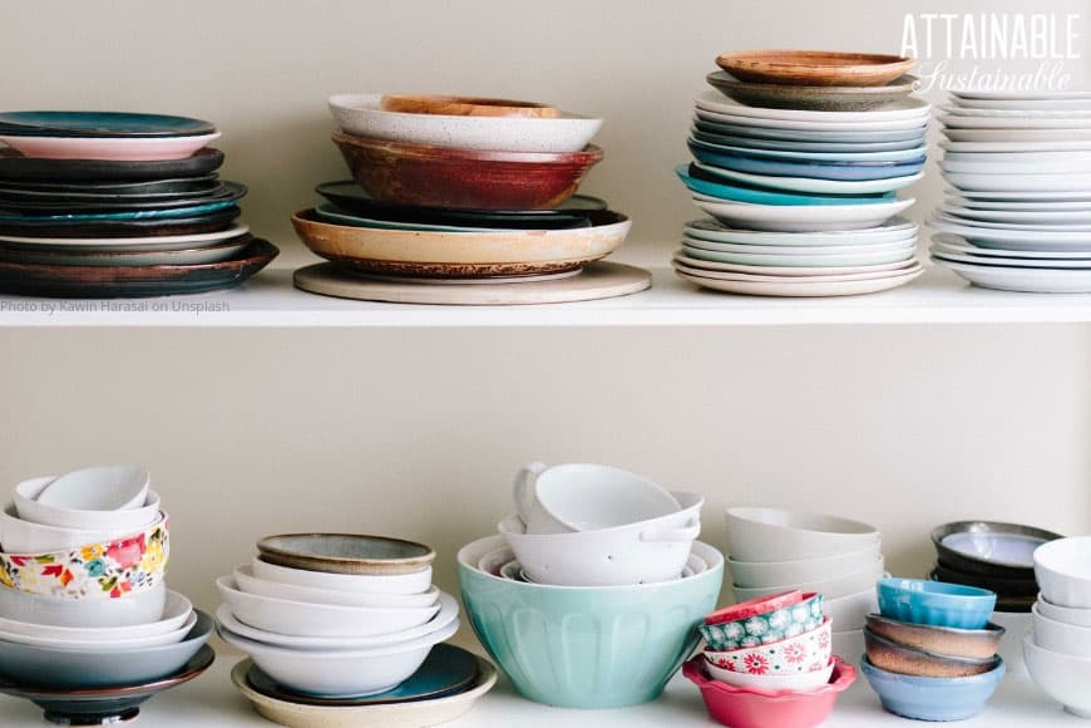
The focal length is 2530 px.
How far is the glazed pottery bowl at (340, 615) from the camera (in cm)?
235.9
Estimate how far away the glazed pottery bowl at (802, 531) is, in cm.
251.3
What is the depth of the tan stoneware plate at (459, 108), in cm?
238.5
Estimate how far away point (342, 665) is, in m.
2.37
